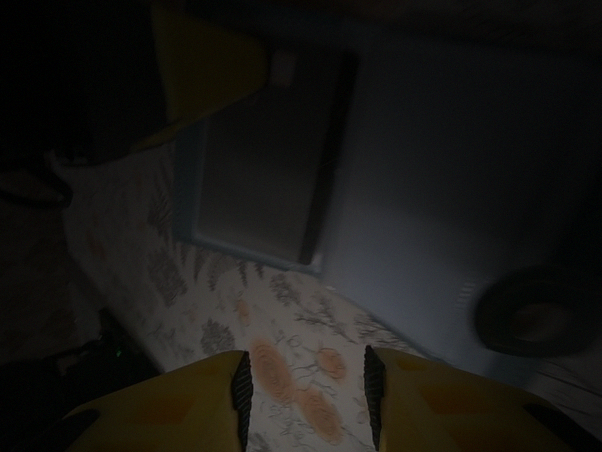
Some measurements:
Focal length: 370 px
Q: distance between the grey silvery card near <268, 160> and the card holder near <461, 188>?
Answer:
about 7.4 cm
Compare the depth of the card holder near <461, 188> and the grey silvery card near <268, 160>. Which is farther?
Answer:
the grey silvery card
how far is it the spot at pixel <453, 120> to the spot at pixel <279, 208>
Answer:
about 7.5 cm
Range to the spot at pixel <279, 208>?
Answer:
about 15.2 cm
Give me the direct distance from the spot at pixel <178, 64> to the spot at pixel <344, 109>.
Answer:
about 5.8 cm
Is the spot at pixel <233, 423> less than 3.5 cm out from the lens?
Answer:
no
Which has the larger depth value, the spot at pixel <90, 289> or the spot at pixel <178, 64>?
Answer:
the spot at pixel <90, 289>
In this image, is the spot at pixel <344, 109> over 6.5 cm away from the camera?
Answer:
yes
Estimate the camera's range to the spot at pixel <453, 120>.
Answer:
about 10.3 cm
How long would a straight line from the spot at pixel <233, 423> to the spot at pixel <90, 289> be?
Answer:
about 55.7 cm
